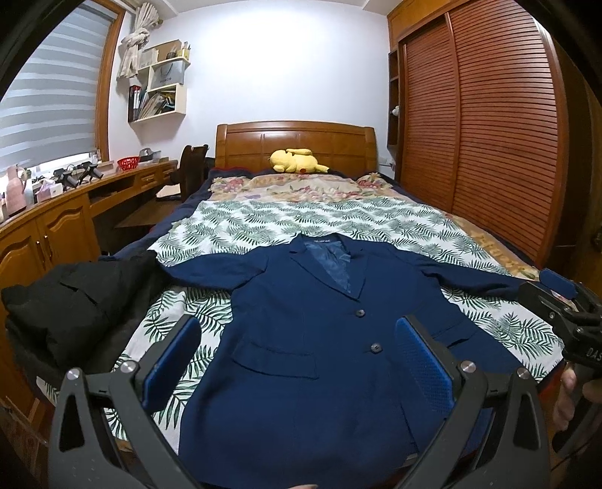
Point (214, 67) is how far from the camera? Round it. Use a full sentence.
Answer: Point (214, 67) lies at roughly 157 cm from the camera.
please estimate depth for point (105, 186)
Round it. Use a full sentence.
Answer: Relative to the camera, point (105, 186) sits at a depth of 101 cm.
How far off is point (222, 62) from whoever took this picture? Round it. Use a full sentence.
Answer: From the viewpoint of this photo, point (222, 62) is 156 cm away.
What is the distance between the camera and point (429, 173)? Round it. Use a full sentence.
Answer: In camera coordinates, point (429, 173) has a depth of 133 cm.
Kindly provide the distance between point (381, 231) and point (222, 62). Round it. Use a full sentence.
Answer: The actual distance between point (381, 231) and point (222, 62) is close to 212 cm.
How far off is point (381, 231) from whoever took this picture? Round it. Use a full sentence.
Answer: In this image, the depth of point (381, 231) is roughly 80 cm.
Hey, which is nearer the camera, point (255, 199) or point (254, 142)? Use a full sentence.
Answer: Out of point (255, 199) and point (254, 142), closest to the camera is point (255, 199).
